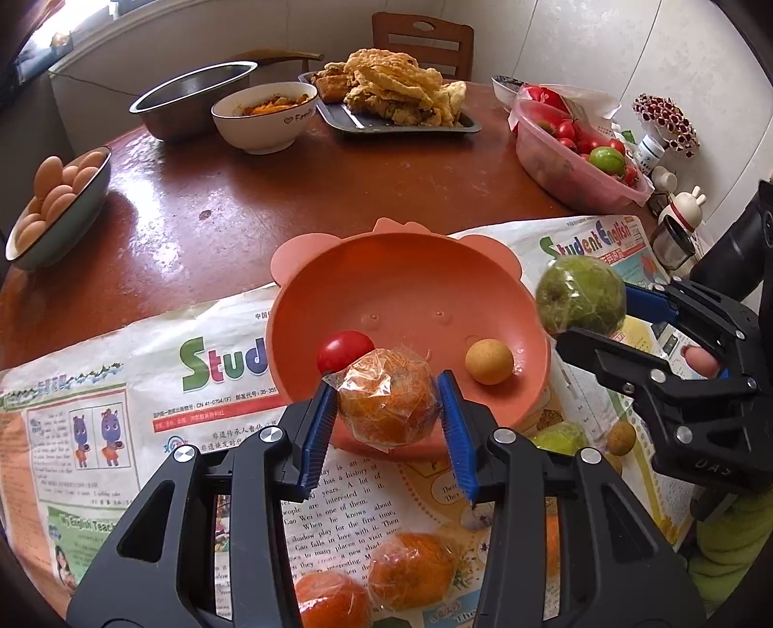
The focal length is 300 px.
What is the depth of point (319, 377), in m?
0.146
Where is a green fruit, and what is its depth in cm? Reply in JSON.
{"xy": [578, 291], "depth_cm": 10.8}
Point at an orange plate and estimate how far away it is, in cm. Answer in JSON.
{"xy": [417, 289], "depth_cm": 19.0}
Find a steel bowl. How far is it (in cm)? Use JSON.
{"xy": [175, 109], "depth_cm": 21.9}
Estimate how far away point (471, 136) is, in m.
0.345
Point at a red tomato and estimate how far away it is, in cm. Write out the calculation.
Position in the image: (344, 347)
Endpoints: (317, 365), (364, 334)
Apparent span = √((364 - 317)² + (365 - 334)²) = 56 px
Real span ≈ 2.8 cm
Depth = focal length × real span / apparent span = 300 × 2.8 / 56 = 15.0 cm
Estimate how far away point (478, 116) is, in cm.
39.9
